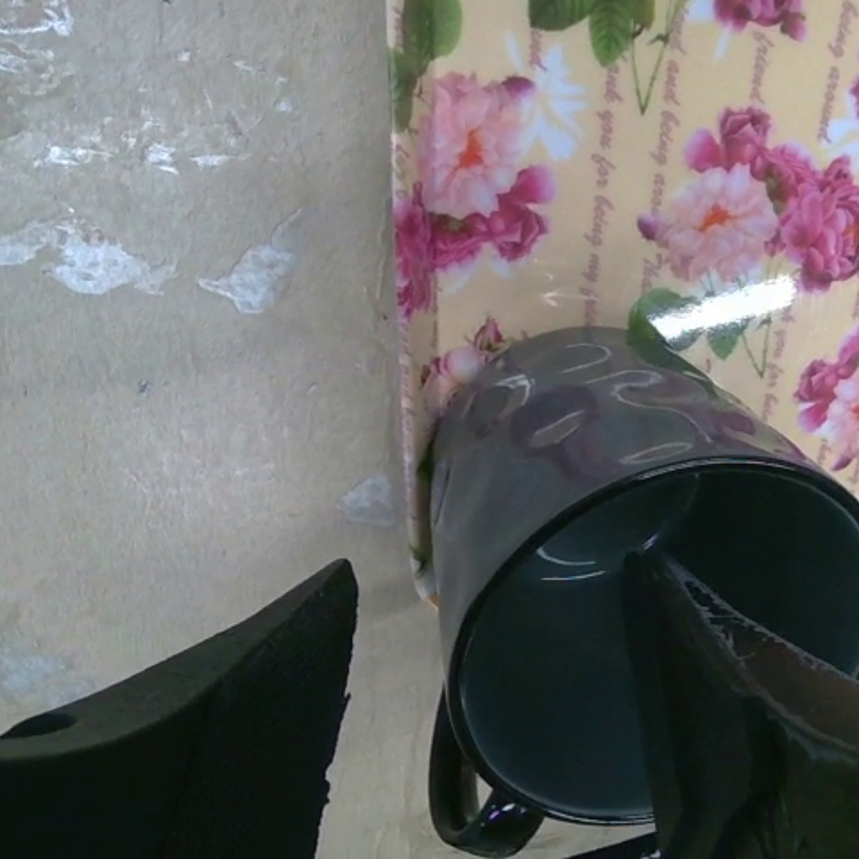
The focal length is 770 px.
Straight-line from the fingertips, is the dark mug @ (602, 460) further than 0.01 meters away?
yes
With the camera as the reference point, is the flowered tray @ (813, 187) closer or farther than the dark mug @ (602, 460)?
farther
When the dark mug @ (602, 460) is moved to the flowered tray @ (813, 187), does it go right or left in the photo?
right
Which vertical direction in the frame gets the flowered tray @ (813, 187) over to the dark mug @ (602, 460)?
down
